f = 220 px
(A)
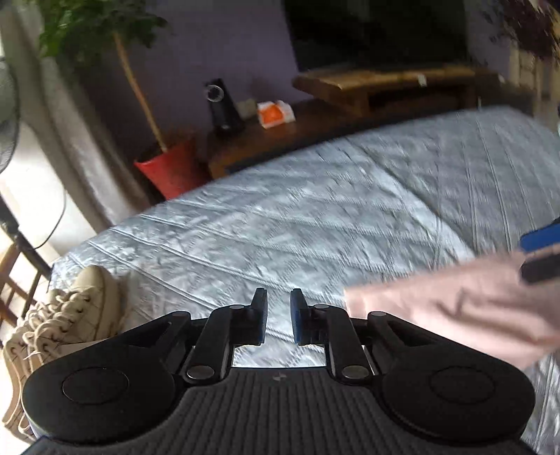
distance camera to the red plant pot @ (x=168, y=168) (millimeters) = 742
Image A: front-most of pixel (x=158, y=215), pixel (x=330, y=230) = pixel (x=330, y=230)
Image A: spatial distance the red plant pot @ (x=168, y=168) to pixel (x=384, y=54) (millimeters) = 949
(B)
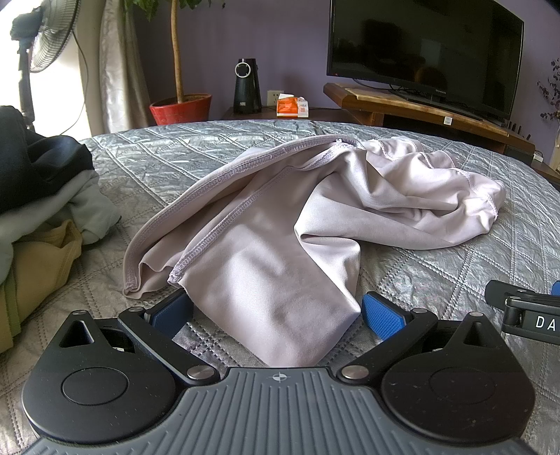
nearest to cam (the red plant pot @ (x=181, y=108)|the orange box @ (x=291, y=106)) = red plant pot
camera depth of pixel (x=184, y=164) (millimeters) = 283
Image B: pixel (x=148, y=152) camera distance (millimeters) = 321
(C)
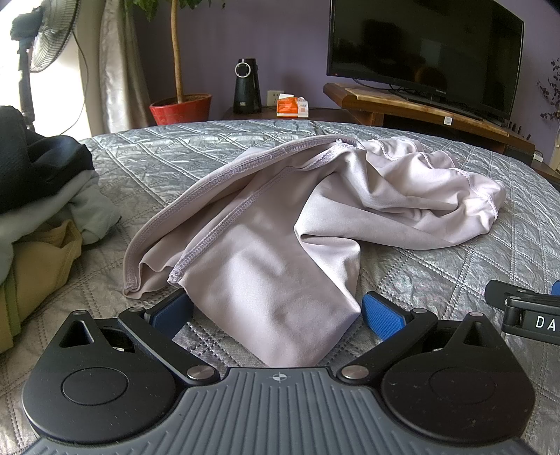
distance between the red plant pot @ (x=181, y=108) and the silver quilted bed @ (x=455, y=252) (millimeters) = 852
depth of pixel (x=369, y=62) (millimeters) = 632
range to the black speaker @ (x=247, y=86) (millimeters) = 848
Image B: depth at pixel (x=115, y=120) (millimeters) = 682
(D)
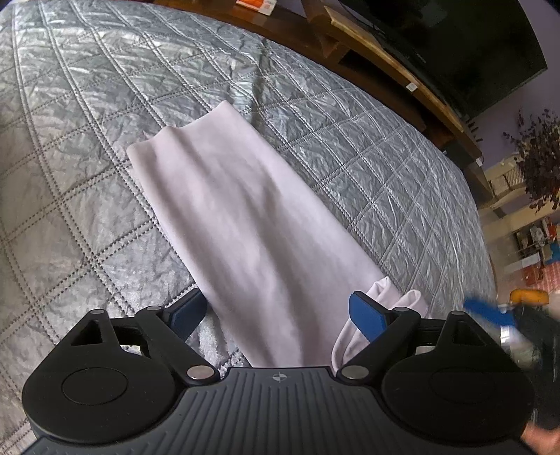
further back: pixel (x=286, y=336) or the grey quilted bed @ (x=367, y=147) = grey quilted bed @ (x=367, y=147)
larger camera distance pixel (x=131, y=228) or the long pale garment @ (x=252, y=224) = long pale garment @ (x=252, y=224)
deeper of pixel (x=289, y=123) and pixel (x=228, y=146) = pixel (x=289, y=123)
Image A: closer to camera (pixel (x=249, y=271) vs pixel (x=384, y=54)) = pixel (x=249, y=271)
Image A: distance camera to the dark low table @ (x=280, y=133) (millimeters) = 819
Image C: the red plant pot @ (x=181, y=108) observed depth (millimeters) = 663
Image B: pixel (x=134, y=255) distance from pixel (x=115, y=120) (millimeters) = 974
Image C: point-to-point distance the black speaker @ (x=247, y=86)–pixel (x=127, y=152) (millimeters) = 751
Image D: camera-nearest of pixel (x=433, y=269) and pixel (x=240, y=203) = pixel (x=240, y=203)
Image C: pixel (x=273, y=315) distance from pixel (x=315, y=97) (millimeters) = 1348
